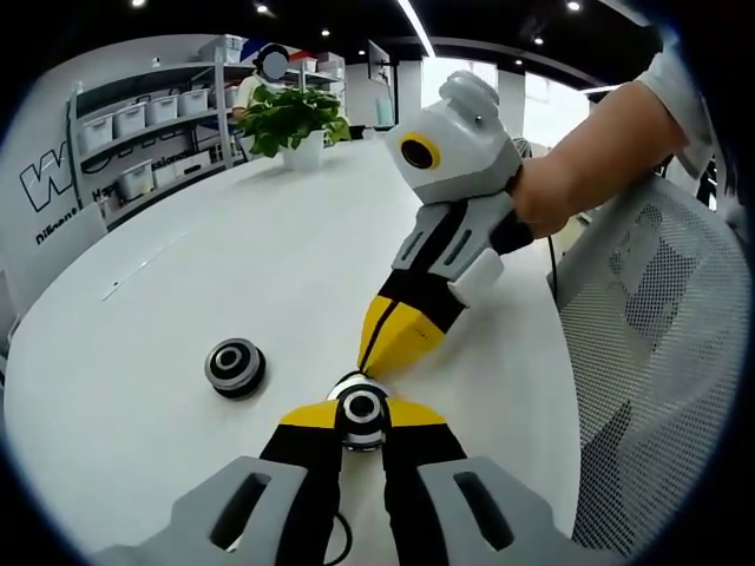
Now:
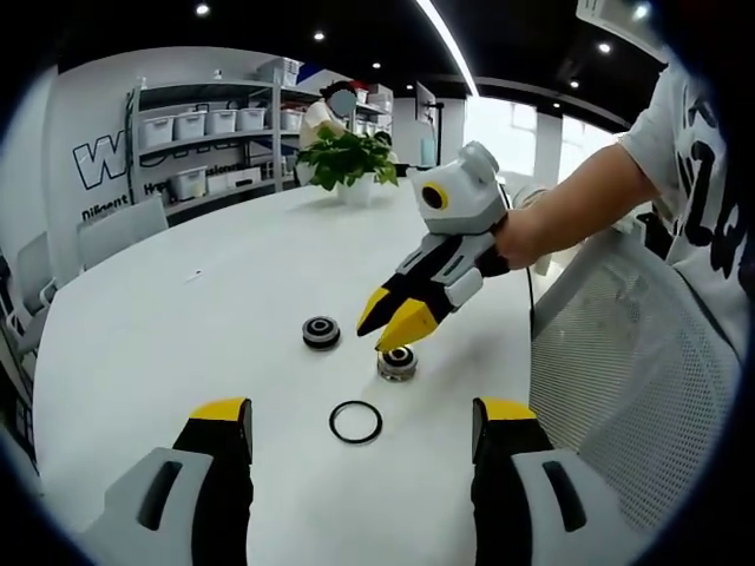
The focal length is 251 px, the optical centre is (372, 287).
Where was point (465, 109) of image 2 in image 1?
[421, 70]
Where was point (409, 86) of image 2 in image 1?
[362, 52]
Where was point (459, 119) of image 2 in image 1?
[416, 80]
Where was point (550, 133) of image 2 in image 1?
[512, 91]
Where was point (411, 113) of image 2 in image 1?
[363, 74]
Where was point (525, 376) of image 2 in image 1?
[567, 392]
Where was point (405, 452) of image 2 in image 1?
out of view
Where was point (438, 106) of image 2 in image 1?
[392, 64]
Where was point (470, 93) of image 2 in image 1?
[426, 54]
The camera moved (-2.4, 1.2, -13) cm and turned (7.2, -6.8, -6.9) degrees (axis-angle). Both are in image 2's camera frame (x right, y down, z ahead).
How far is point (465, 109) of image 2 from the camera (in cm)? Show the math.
Match in image 1: (421, 70)
Lens distortion: too large to triangulate
Depth ≈ 427.2 cm
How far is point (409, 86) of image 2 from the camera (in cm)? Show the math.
Match in image 1: (362, 52)
Lens distortion: too large to triangulate
Depth ≈ 422.6 cm
